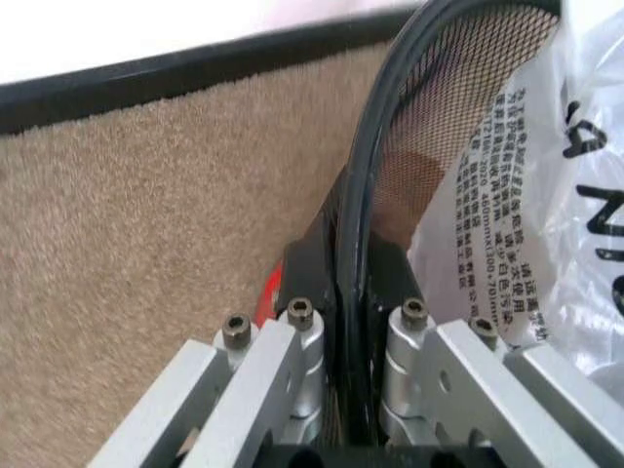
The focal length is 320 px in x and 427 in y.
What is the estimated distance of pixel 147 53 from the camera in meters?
0.29

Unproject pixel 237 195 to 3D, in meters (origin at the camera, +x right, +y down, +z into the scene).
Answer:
(-0.081, -0.036, 0.362)

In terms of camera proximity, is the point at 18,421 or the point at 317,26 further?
the point at 317,26

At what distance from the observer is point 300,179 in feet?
1.27

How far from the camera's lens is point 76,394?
11.44 inches

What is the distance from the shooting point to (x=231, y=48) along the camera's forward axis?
0.33 m

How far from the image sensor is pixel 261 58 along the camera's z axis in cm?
36.3

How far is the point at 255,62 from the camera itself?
365 mm

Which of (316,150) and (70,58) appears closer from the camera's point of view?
(70,58)

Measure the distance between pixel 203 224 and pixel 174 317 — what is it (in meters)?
0.08

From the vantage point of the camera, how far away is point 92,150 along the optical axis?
1.053ft

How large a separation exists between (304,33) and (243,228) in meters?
0.18

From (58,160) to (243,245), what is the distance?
7.47 inches

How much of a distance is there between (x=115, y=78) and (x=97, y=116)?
51 mm

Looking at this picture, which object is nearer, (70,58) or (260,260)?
(70,58)

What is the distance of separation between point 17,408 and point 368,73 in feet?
1.53

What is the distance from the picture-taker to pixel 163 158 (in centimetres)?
34.2

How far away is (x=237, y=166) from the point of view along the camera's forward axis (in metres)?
0.37

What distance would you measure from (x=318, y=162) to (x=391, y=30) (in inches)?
6.83

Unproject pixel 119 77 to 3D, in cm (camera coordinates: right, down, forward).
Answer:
(-17.7, -11.3, 29.5)

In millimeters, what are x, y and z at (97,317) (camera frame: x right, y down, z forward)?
(-203, 57, 304)
